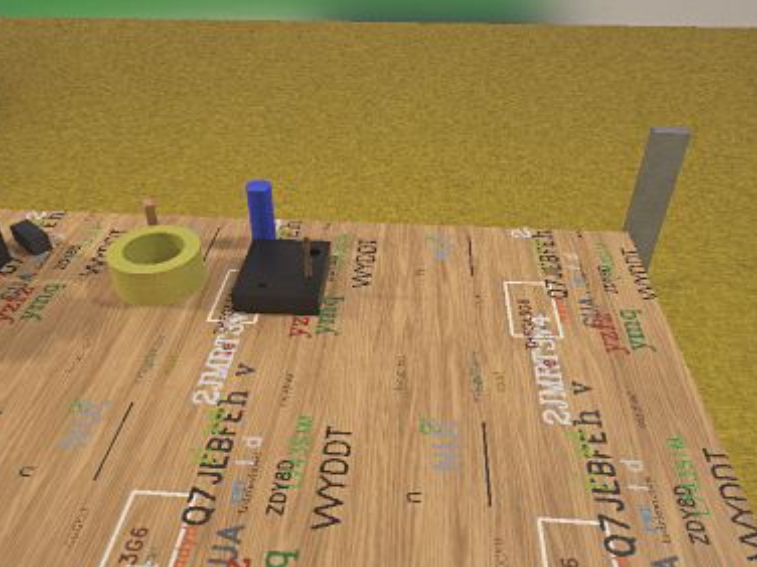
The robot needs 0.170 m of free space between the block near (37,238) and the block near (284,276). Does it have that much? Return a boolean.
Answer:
True
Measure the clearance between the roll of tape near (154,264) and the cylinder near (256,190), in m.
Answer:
0.080 m.
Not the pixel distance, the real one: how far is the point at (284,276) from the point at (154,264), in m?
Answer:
0.156 m.
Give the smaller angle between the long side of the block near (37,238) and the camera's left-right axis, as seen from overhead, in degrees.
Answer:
42°.
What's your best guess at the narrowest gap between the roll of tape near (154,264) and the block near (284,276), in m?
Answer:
0.052 m.
